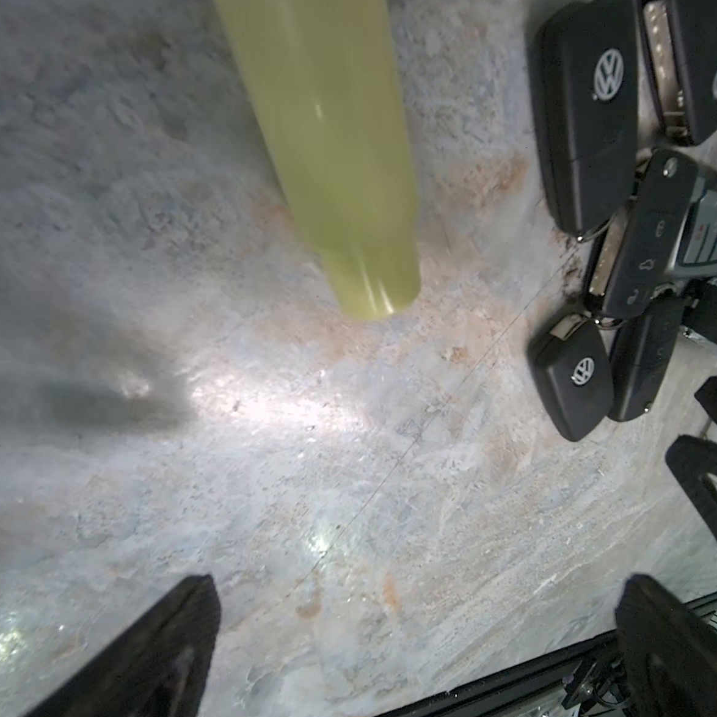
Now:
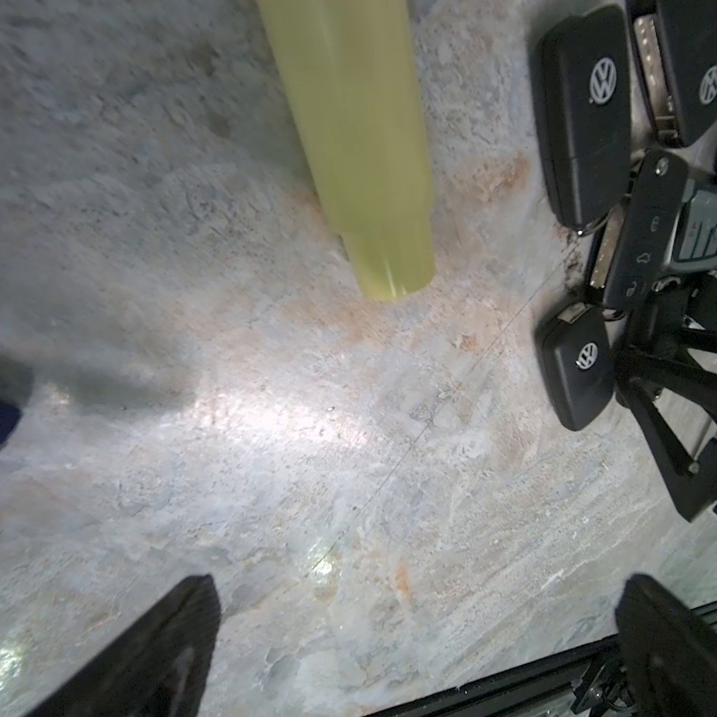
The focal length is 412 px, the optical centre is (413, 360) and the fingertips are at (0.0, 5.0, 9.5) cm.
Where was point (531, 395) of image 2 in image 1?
[526, 405]
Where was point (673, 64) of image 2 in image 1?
[685, 55]
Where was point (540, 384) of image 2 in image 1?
[535, 395]
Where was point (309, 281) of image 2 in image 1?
[283, 296]
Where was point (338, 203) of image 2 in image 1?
[311, 219]
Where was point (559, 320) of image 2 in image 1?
[553, 336]
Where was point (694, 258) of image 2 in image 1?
[698, 262]
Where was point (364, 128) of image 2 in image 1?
[336, 135]
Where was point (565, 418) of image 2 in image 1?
[562, 429]
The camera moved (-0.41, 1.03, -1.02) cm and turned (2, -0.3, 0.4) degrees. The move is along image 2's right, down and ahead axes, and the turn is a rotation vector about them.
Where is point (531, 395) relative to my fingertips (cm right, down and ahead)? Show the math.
Match in image 1: (526, 405)
Lens distortion: small
Corrected for the turn = (526, 405) rotated by (-2, 0.3, -0.4) degrees = (529, 419)
Shift in y = 419 − 395 = 24 px
Pixels from centre = 419 − 360 = 59 px
Depth = (focal length × move down − pixels from centre × move ahead) ÷ shift = (412 × 1.03 − 59 × (-1.02)) ÷ 24 = (424.36 − (-60.18)) ÷ 24 = 484.54 ÷ 24 = 20.2 cm
Right of the camera = (x − centre x) × depth ÷ focal length = (531 − 413) × 20.2 ÷ 412 = 5.8 cm
Down from the camera = (y − centre y) × depth ÷ focal length = (395 − 360) × 20.2 ÷ 412 = 1.7 cm
Offset = (right, down, depth) − fingertips = (5.8, 1.7, 20.2) − (0.0, 5.0, 9.5) = (5.8, -3.3, 10.7) cm
Would the fingertips close on that exact spot? no
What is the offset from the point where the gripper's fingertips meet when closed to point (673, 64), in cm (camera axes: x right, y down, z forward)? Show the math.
Match in image 1: (685, 55)
Lens distortion: small, but non-square pixels can throw off triangulation
Depth ≈ 15.0 cm
Right of the camera ≈ 9.5 cm
Down from the camera ≈ -10.1 cm
Offset = (right, down, depth) − fingertips = (9.5, -10.1, 15.0) − (0.0, 5.0, 9.5) = (9.5, -15.1, 5.5) cm
Would the fingertips close on that exact spot? no
